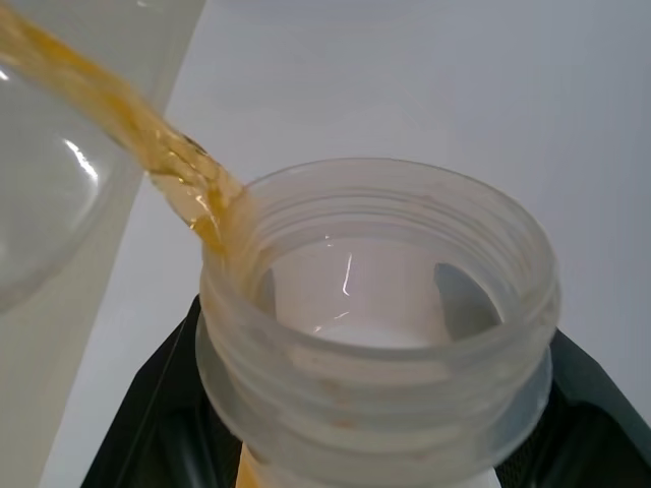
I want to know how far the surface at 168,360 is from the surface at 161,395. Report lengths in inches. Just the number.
0.3
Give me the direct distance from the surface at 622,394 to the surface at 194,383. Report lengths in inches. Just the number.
2.7
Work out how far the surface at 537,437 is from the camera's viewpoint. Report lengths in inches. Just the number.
2.7
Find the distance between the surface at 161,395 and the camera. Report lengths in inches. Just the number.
2.5
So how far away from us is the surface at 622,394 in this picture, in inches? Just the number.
2.5
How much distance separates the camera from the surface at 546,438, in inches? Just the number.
2.6
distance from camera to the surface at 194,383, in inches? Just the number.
2.5
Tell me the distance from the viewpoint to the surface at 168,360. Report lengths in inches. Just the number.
2.7
